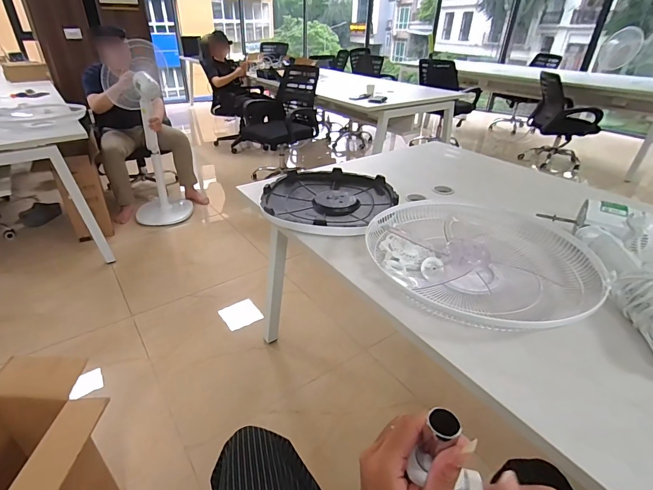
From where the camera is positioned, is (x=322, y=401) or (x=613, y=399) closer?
(x=613, y=399)

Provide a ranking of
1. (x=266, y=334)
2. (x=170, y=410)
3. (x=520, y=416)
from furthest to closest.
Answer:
(x=266, y=334) > (x=170, y=410) > (x=520, y=416)

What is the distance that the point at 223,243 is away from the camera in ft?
8.37

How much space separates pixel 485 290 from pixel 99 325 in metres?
2.17

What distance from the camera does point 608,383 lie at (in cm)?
58.9

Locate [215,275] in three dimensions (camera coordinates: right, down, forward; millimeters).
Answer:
(-709, 198, 2232)

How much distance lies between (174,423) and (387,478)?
1314mm

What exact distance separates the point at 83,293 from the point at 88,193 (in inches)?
27.80

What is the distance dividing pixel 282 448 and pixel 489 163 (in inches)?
57.08

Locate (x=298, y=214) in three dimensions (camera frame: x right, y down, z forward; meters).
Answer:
(-0.084, -0.086, 1.015)

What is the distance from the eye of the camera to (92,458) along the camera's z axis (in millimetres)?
889

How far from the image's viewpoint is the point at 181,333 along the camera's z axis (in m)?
1.74

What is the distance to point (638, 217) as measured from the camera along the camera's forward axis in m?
0.86

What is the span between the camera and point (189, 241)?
2562 mm

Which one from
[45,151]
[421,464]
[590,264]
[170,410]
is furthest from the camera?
[45,151]

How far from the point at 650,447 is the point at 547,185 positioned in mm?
1092

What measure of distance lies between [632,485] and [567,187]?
110.5 cm

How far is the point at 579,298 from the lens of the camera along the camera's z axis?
0.73 m

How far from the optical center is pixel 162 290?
2097mm

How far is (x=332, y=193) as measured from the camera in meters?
1.15

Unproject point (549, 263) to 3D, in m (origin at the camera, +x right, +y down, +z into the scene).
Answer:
(0.490, 0.043, 0.839)

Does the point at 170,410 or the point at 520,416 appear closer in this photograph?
the point at 520,416
